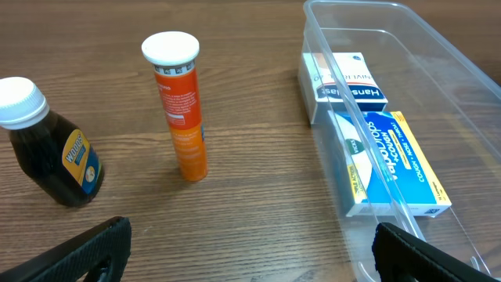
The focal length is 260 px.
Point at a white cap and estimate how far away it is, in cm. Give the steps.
Location: (23, 102)
Edge pixels: (24, 77), (24, 127)
Size in pixels = 127 − 77 = 50 px
Actual size ≈ 3.3 cm
Depth = focal length × actual size ÷ size in pixels = 260 × 3.3 ÷ 50 = 17.2 cm
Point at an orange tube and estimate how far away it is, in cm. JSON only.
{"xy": [169, 47], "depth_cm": 15.4}
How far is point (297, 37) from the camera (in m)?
0.454
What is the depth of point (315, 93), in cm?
28.0
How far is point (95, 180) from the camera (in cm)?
22.9
